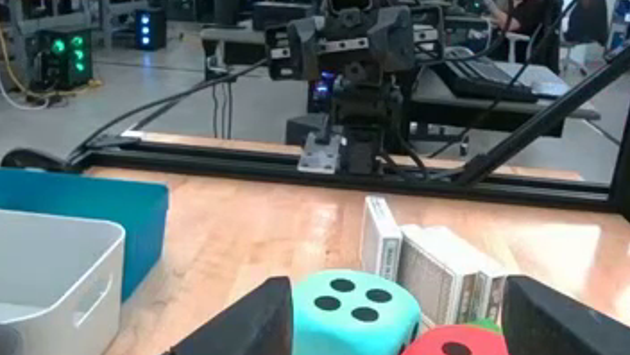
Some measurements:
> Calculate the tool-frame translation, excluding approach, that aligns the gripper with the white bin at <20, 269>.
You'd move 26.3 centimeters to the left and 15.5 centimeters down.
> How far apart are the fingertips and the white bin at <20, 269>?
43.3 centimeters, roughly.
